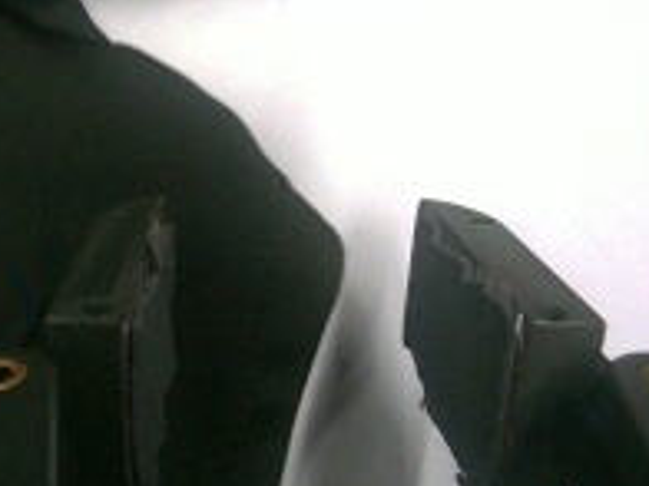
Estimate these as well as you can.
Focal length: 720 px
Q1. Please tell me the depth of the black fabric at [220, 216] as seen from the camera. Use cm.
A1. 11.3 centimetres

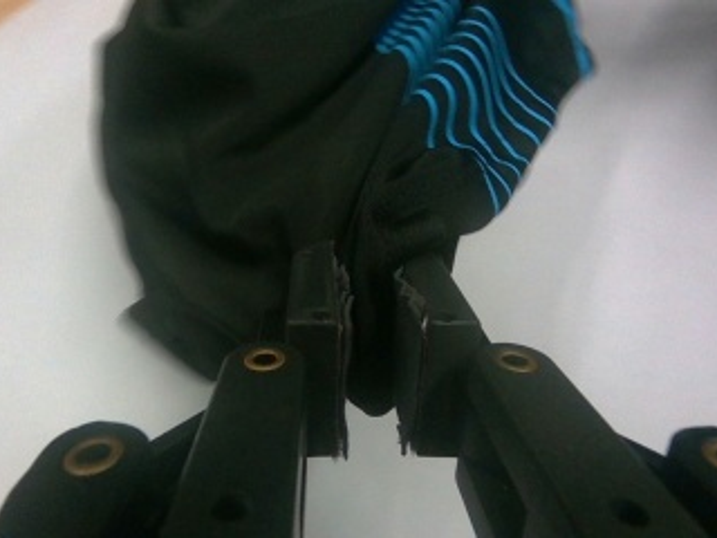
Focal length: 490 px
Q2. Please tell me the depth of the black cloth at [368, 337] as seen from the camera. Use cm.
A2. 9.8 centimetres

